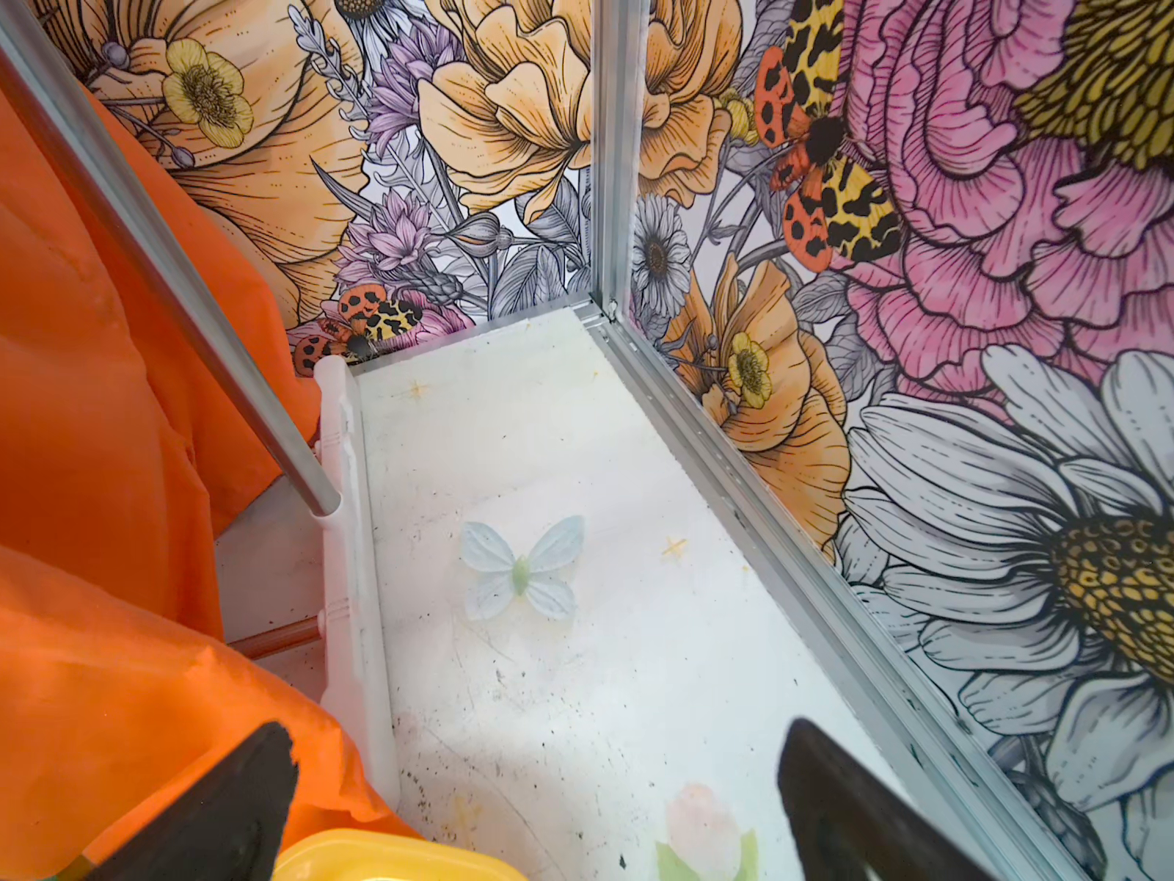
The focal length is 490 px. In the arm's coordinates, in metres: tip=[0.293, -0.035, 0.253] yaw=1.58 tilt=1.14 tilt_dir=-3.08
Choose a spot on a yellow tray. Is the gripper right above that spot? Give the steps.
Yellow tray: at (354, 852)
Spot straight below the gripper: (577, 837)
Error right in the image: about -0.109 m
Error up in the image: about -0.010 m
Image right, in the arm's axes = (cos(yaw), sin(yaw)) = (cos(1.58), sin(1.58)) = (-0.009, 1.000)
Image up, in the arm's axes = (-sin(yaw), cos(yaw)) = (-1.000, -0.009)
Move = error right * image right + error up * image up = -0.109 * (-0.009, 1.000) + (-0.010) * (-1.000, -0.009) = (0.011, -0.109) m
Goal = tip + move = (0.293, -0.035) + (0.011, -0.109) = (0.304, -0.144) m
Length of the move = sqrt(0.011^2 + (-0.109)^2) = 0.110 m
Lined up (within 0.02 m)? 0.110 >= 0.02, so no
